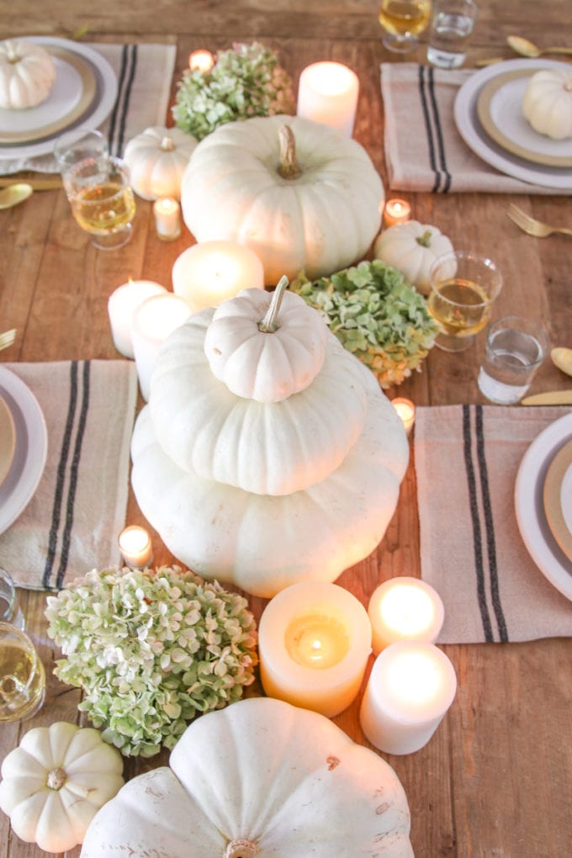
the clear drinking glass near (463, 297) observed depth (metres)	1.54
estimated width of the white pillar candle near (313, 646) (metres)	0.11
physical length of the clear drinking glass near (463, 297) (metres)	0.13
the clear drinking glass near (463, 297) measured width (metres)	0.08
estimated width of the white pumpkin near (283, 195) (metres)	0.24
